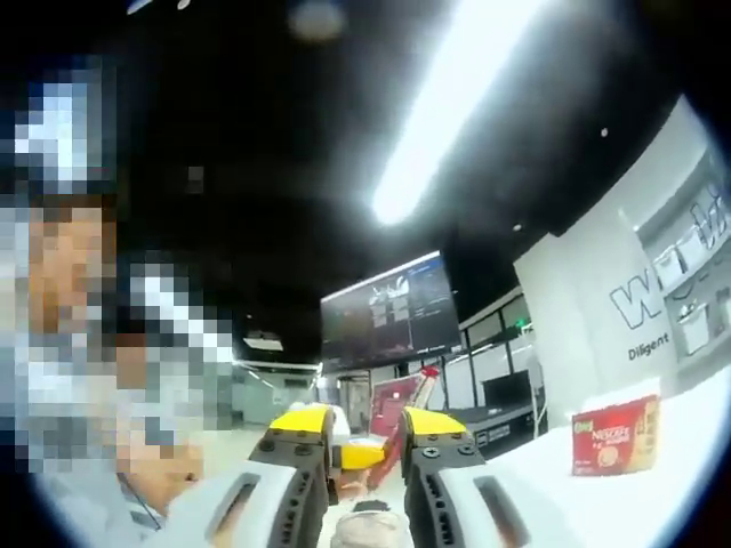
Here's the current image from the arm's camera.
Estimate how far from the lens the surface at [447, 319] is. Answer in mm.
724 mm from the camera.
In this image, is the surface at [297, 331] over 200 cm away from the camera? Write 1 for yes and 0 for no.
1
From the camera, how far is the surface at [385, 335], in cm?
Roughly 85.4 cm from the viewpoint.
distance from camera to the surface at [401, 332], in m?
Close to 0.815 m.
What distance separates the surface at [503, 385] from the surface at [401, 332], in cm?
Looks like 310.7 cm.
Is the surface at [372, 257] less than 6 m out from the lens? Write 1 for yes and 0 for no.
1
